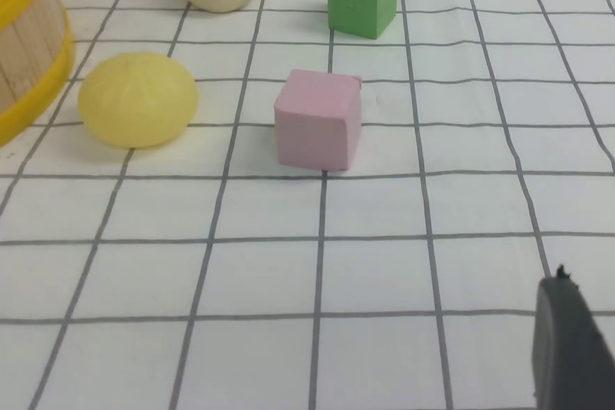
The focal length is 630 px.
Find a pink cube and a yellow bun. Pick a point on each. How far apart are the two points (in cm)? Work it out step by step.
Pink cube: pixel (320, 99), depth ≈ 29.1 cm
Yellow bun: pixel (137, 99), depth ≈ 29.3 cm
Offset in the image plane ≈ 8.5 cm
Depth offset = 29.3 − 29.1 = 0.2 cm
Distance = √(offset in the image plane² + depth offset²) = √(8.5² + 0.2²) = 8.5 cm
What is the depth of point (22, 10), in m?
0.309
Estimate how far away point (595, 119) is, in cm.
33.8
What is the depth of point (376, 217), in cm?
28.4
